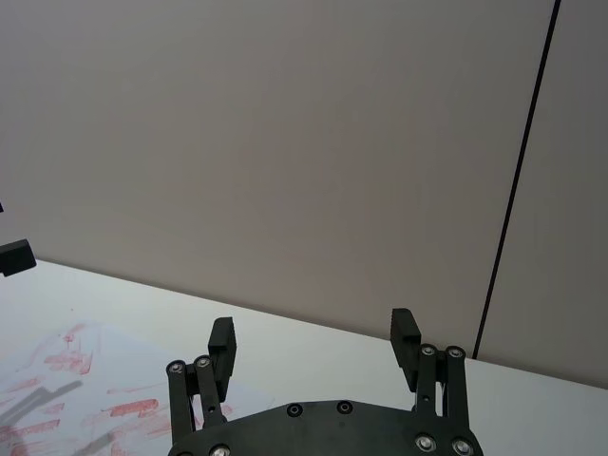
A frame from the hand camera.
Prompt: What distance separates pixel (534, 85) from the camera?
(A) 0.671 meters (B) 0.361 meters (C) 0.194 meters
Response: B

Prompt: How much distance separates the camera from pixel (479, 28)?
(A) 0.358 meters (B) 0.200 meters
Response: A

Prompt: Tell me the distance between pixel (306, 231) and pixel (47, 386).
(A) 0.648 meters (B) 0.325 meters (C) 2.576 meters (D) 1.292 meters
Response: B

